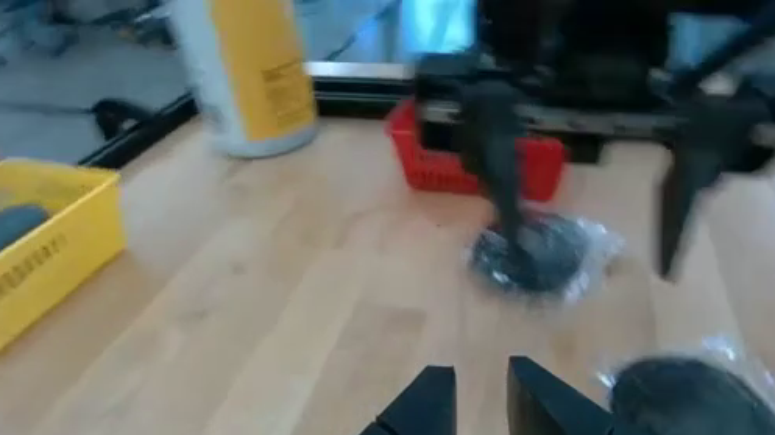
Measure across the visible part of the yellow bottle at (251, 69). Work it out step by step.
Actual size ~ 10.3 cm
Endpoints: (192, 85), (301, 57)
Apparent size = sqrt((301 - 192)**2 + (85 - 57)**2) = 113 px
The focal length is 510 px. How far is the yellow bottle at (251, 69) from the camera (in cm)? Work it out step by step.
Depth = focal length * actual size / apparent size = 510 * 10.3 / 113 = 46.5 cm
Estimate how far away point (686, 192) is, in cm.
20.5
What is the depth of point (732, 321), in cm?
30.2
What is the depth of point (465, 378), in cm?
28.1
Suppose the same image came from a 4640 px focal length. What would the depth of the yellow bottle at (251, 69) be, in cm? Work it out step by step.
Depth = focal length * actual size / apparent size = 4640 * 10.3 / 113 = 422.9 cm
